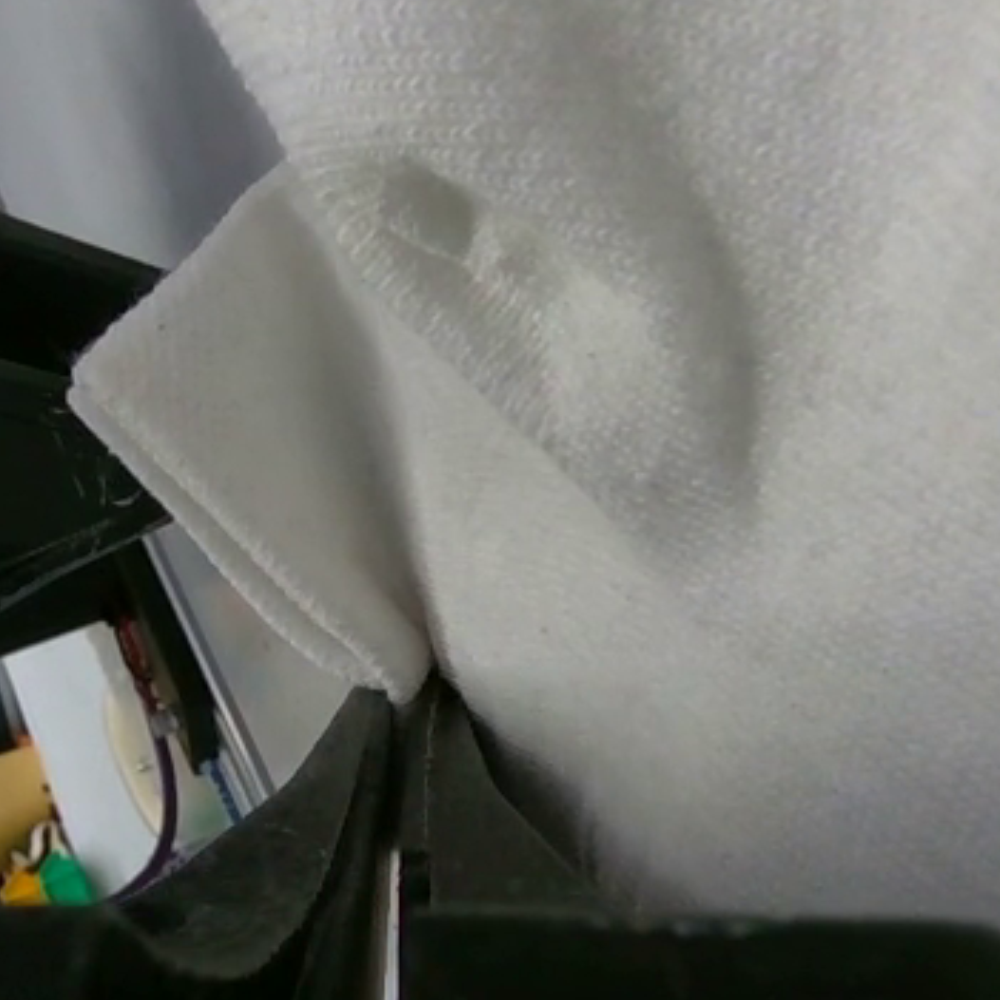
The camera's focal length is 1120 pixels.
Q1. Is the plain white fabric sock at (764, 331) leftwards compared to the claw? Write 1 for yes and 0 for no.
A1. 0

